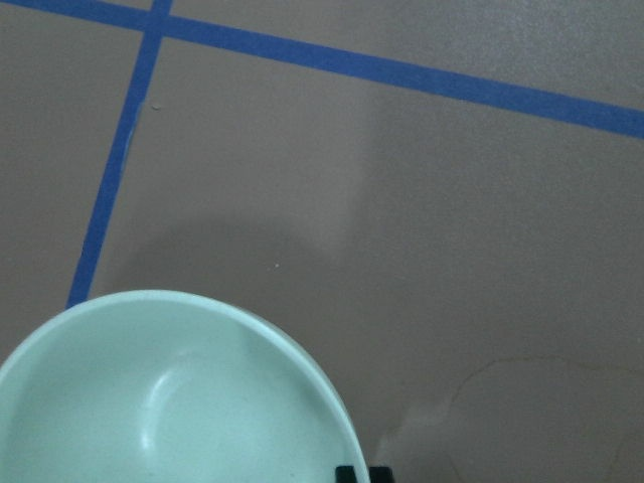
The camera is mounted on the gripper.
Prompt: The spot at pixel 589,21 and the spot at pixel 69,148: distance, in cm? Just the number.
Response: 23.2

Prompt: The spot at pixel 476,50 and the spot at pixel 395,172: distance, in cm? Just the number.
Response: 5.8

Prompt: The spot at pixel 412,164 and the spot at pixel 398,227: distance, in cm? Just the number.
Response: 2.7

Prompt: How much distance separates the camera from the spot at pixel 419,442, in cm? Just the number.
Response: 18.5

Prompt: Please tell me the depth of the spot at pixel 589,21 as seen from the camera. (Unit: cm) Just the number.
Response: 17.9

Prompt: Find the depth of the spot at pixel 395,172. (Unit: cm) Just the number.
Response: 19.1

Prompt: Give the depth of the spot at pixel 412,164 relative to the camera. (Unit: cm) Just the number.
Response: 19.0

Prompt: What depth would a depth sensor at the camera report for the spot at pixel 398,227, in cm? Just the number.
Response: 19.0

